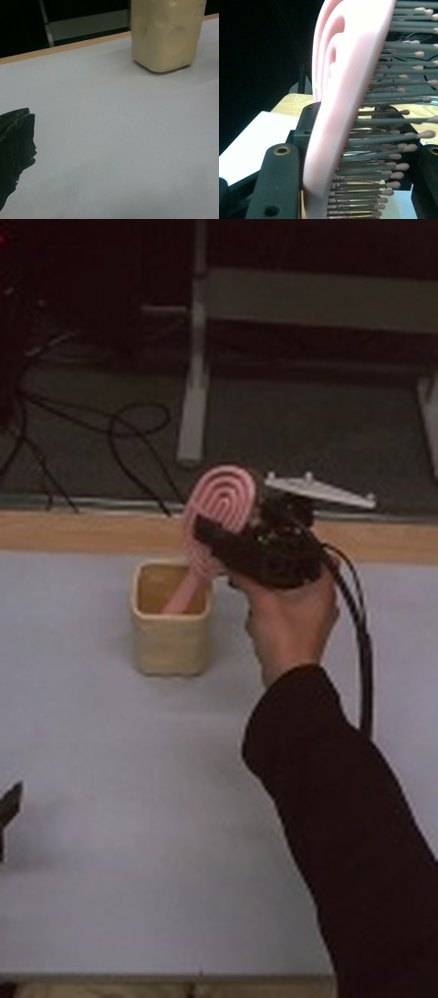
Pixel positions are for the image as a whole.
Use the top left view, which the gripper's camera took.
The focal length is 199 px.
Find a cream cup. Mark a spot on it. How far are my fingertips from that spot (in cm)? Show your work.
Where the fingertips would meet: at (128, 122), depth ~ 11.4 cm
Cream cup: at (166, 34), depth ~ 26.0 cm
Ahead = object depth - fingertip depth = 26.0 - 11.4 = 14.6 cm
Right of the fingertips ~ 6.3 cm
Down from the fingertips ~ -10.5 cm
Distance = sqrt(ahead**2 + right**2 + down**2) = sqrt(14.6**2 + 6.3**2 + (-10.5)**2) = 19.1 cm
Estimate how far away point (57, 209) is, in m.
0.15
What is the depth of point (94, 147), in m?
0.19
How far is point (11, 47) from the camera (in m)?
1.58
